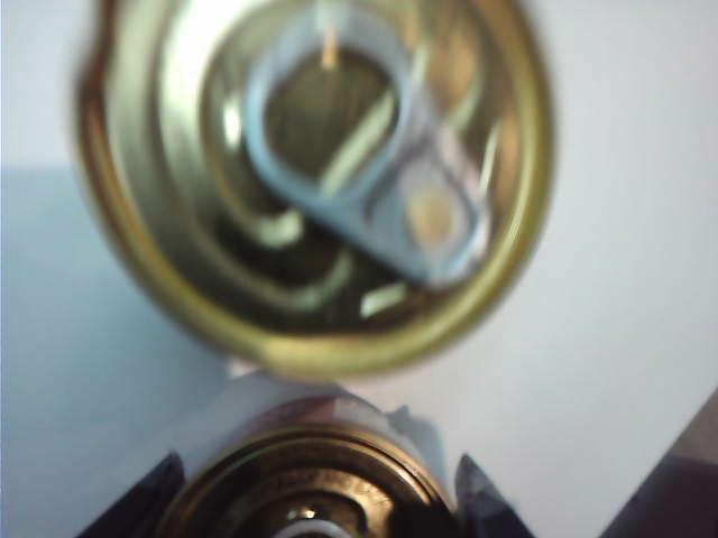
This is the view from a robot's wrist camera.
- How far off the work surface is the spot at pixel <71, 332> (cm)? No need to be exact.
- 0 cm
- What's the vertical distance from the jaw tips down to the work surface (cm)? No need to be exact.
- 3 cm
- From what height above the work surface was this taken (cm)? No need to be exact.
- 13 cm
